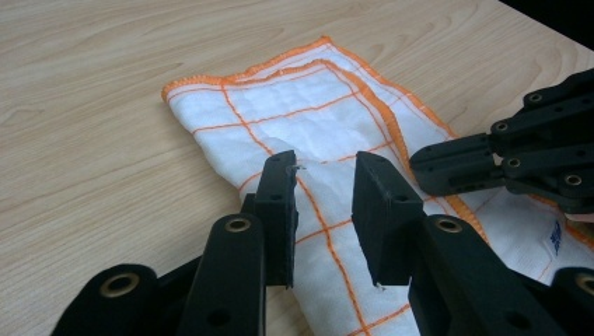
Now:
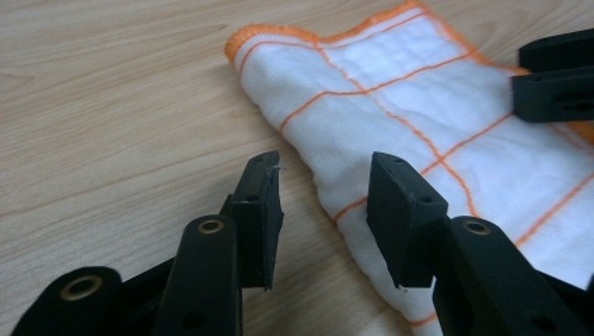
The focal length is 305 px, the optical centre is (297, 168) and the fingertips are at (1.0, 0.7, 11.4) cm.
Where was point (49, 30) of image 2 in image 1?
[50, 77]
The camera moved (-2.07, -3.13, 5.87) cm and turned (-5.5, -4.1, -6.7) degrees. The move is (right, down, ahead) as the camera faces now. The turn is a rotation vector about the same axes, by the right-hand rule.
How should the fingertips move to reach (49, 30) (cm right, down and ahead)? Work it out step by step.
Same point in image 1: (50, 77)
Lens distortion: small
With the camera's turn undone = (50, 77) rotated by (5.5, 4.1, 6.7) degrees = (89, 23)
Shift in x = 89 − 49 = 40 px
Pixels from centre = 89 − 297 = -208 px
Depth = (focal length × move right − pixels from centre × move ahead) / shift = (305 × (-2.07) − (-208) × 5.87) / 40 = (-631.35 − (-1220.96)) / 40 = 589.61 / 40 = 14.7 cm
Right of the camera ≈ -12.1 cm
Down from the camera ≈ -6.7 cm
Offset = (right, down, depth) − fingertips = (-12.1, -6.7, 14.7) − (1.0, 0.7, 11.4) = (-13.1, -7.4, 3.3) cm
Would closing now pinch that exact spot? no
